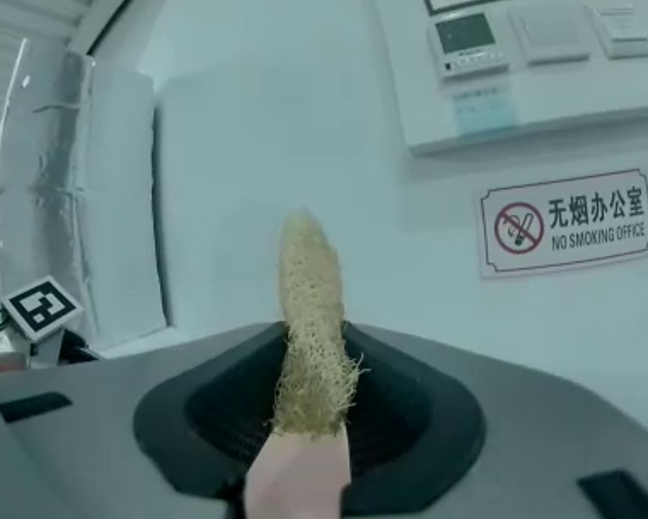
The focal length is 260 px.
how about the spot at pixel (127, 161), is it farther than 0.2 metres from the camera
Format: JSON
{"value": true}
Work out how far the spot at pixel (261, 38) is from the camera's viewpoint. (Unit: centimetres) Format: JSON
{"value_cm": 38.2}
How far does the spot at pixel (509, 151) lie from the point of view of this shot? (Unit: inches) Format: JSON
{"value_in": 10.7}
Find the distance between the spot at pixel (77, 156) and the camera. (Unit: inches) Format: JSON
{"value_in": 14.7}
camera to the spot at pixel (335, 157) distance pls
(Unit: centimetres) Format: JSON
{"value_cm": 37.6}
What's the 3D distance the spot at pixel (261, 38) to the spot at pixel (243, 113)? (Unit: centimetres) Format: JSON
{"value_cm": 16.6}
